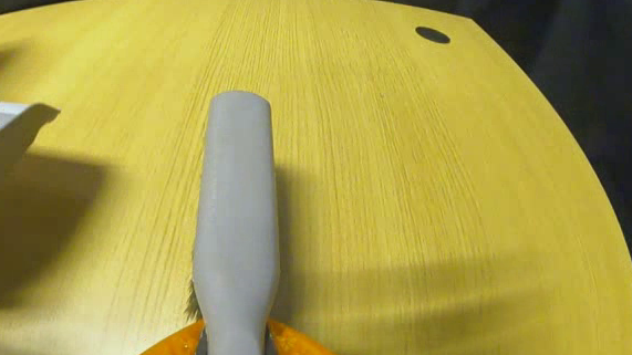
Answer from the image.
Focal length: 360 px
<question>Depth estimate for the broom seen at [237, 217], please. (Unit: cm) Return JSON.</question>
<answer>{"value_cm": 12.6}</answer>
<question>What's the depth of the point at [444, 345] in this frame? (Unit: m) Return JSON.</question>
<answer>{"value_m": 0.198}</answer>
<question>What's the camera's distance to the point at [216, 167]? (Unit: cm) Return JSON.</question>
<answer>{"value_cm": 13.9}</answer>
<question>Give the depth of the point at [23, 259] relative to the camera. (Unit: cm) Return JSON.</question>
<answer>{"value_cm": 17.4}</answer>
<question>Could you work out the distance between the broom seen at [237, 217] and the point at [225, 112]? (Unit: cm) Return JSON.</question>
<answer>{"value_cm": 5.9}</answer>
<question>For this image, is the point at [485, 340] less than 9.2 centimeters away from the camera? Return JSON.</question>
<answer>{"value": false}</answer>
